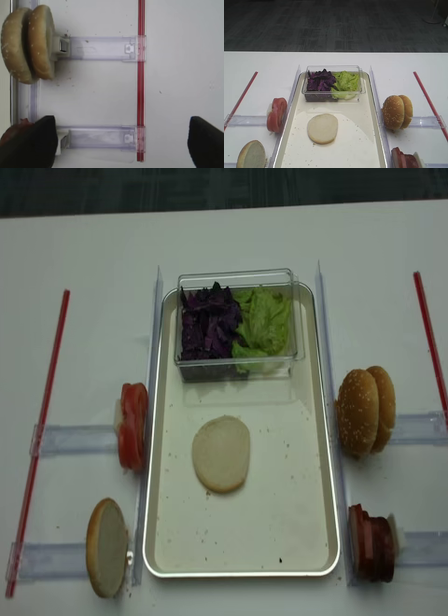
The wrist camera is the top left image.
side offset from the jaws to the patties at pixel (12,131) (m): 0.135 left
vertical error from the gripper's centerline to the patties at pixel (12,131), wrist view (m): 0.073 down
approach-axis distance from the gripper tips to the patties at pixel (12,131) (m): 0.097
